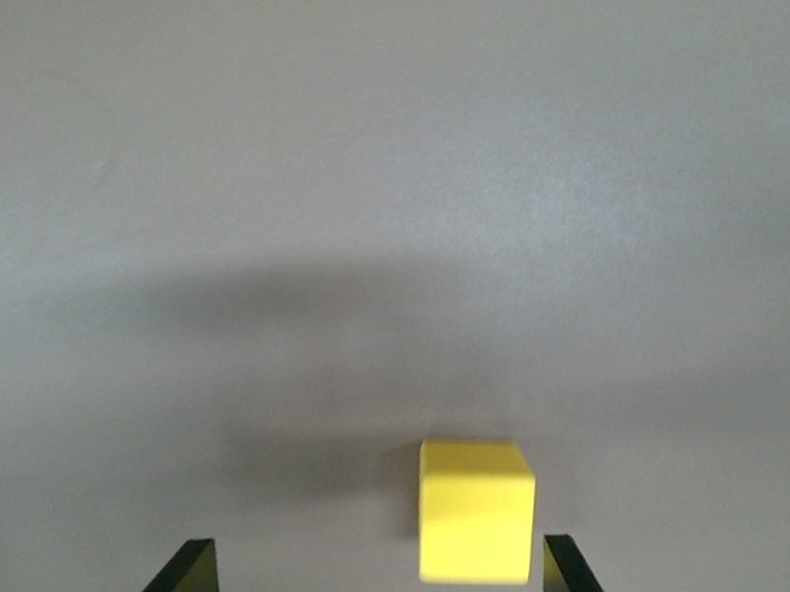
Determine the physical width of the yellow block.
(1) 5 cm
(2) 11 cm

(1) 5 cm

